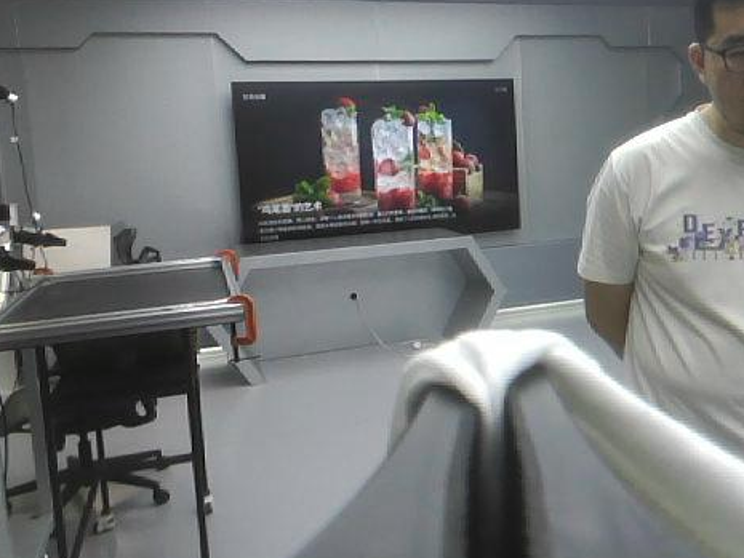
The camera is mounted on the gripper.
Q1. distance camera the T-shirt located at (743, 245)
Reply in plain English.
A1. In camera coordinates, the T-shirt located at (743, 245) has a depth of 1129 millimeters.

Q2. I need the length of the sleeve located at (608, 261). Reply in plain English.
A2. The actual length of the sleeve located at (608, 261) is close to 165 millimeters.

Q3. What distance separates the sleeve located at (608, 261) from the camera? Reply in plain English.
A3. The camera's distance to the sleeve located at (608, 261) comes out to 1250 millimeters.

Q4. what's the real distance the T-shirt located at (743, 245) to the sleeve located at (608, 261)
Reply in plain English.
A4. A string stretched from the T-shirt located at (743, 245) to the sleeve located at (608, 261) would measure 213 millimeters.

